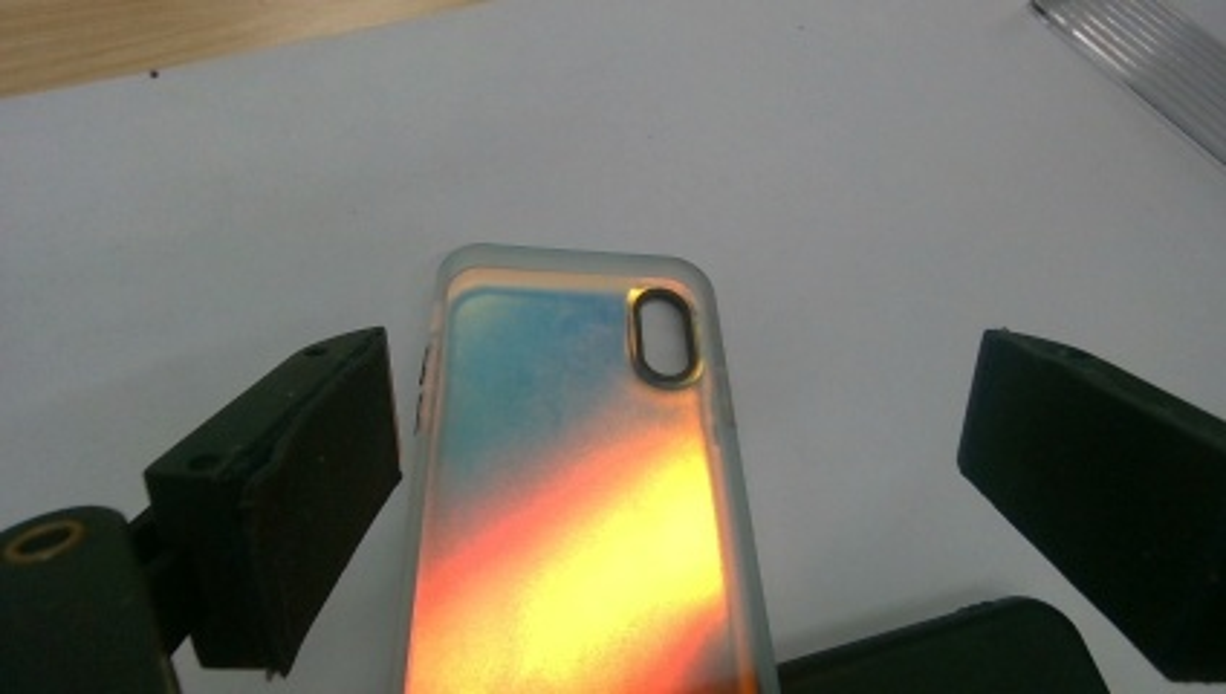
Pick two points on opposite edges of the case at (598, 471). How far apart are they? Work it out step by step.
Actual size ≈ 7.8 cm
Opposite edges: (423, 471), (738, 471)
Size in the image = 738 - 423 = 315 px
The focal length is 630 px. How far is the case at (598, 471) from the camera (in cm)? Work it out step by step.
Depth = focal length * actual size / size in the image = 630 * 7.8 / 315 = 15.6 cm
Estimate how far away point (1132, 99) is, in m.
0.281
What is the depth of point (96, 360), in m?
0.143
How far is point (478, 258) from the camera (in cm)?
17.6
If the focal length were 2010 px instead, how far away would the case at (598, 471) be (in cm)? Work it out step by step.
Depth = focal length * actual size / size in the image = 2010 * 7.8 / 315 = 49.8 cm
